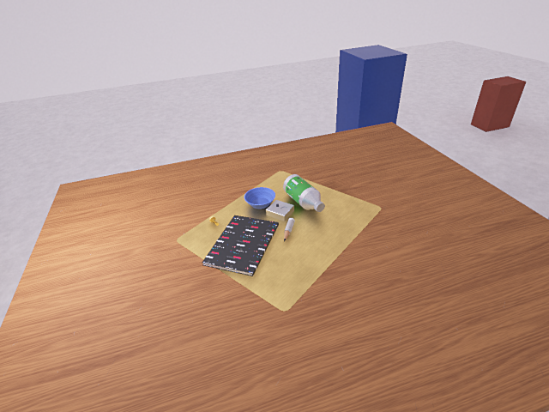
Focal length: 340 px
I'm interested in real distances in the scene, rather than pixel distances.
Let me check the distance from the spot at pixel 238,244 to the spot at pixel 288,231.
0.141 m.
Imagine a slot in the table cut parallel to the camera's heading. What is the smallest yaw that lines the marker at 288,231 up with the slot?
17°.
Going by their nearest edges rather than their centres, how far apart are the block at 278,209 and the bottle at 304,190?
0.016 m.
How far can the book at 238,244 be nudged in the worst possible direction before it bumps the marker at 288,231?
0.026 m.
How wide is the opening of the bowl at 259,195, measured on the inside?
0.092 m.
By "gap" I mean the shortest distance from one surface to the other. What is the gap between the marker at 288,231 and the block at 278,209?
0.013 m.
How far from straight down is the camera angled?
54°.
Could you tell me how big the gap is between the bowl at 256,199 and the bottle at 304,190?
0.033 m.
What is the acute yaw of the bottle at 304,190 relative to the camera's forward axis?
27°.
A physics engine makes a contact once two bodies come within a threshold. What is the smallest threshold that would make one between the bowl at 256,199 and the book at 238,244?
0.044 m.
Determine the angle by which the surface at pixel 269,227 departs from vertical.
89°.
